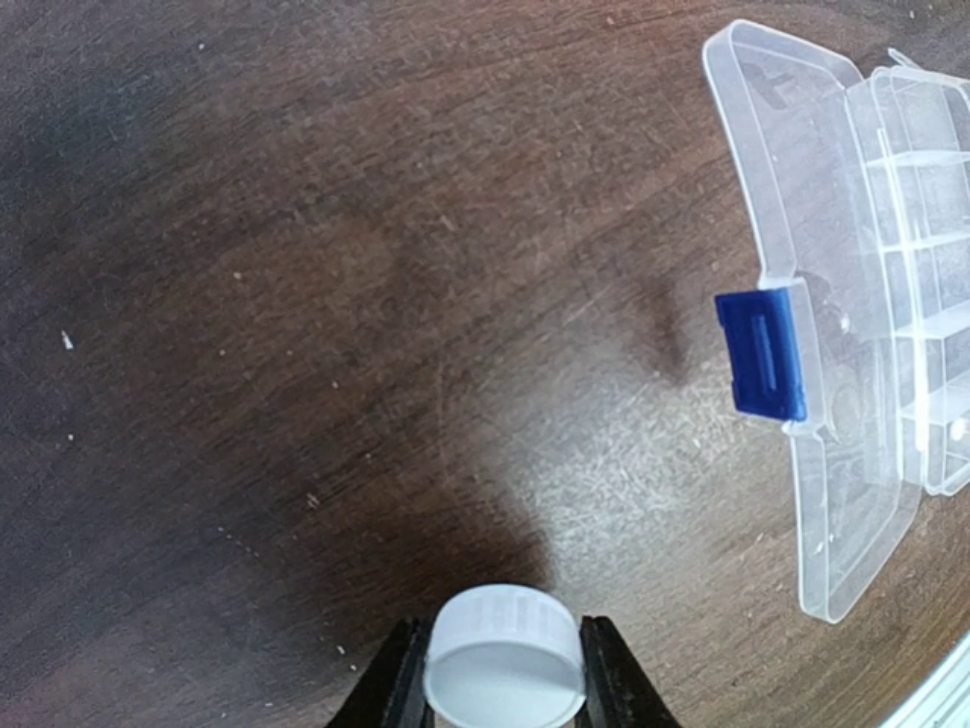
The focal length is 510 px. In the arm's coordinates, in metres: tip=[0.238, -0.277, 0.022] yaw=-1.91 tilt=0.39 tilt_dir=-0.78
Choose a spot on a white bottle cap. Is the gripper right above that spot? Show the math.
White bottle cap: at (503, 668)
Where the gripper would land: (504, 643)
Gap right in the picture ~ -0.004 m
Gap up in the picture ~ 0.007 m, ignoring height (the point only appears below the landing spot because of the viewpoint)
Picture right, in the arm's axes = (cos(yaw), sin(yaw)) = (cos(-1.91), sin(-1.91)) = (-0.333, -0.943)
Picture up, in the arm's axes = (-sin(yaw), cos(yaw)) = (0.943, -0.333)
Move = gap right * picture right + gap up * picture up = -0.004 * (-0.333, -0.943) + 0.007 * (0.943, -0.333) = (0.008, 0.001) m
Target = tip + move = (0.238, -0.277) + (0.008, 0.001) = (0.246, -0.276) m
Distance to move = sqrt(0.008**2 + 0.001**2) = 0.008 m
Lined up (within 0.02 m)? 0.008 < 0.02, so yes
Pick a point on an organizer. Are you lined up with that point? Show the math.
Organizer: at (851, 337)
Where the gripper would land: (504, 643)
Gap right in the picture ~ 0.098 m
Gap up in the picture ~ 0.062 m
Picture right, in the arm's axes = (cos(yaw), sin(yaw)) = (cos(-1.91), sin(-1.91)) = (-0.333, -0.943)
Picture up, in the arm's axes = (-sin(yaw), cos(yaw)) = (0.943, -0.333)
Move = gap right * picture right + gap up * picture up = 0.098 * (-0.333, -0.943) + 0.062 * (0.943, -0.333) = (0.026, -0.113) m
Target = tip + move = (0.238, -0.277) + (0.026, -0.113) = (0.264, -0.390) m
Distance to move = sqrt(0.026**2 + (-0.113)**2) = 0.116 m
Lined up (within 0.02 m)? 0.116 >= 0.02, so no
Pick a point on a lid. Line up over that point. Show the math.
Lid: at (793, 102)
Where the gripper would land: (504, 643)
Gap right in the picture ~ 0.078 m
Gap up in the picture ~ 0.124 m
Picture right, in the arm's axes = (cos(yaw), sin(yaw)) = (cos(-1.91), sin(-1.91)) = (-0.333, -0.943)
Picture up, in the arm's axes = (-sin(yaw), cos(yaw)) = (0.943, -0.333)
Move = gap right * picture right + gap up * picture up = 0.078 * (-0.333, -0.943) + 0.124 * (0.943, -0.333) = (0.091, -0.115) m
Target = tip + move = (0.238, -0.277) + (0.091, -0.115) = (0.329, -0.392) m
Distance to move = sqrt(0.091**2 + (-0.115)**2) = 0.147 m
Already lined up (within 0.02 m)? 0.147 >= 0.02, so no
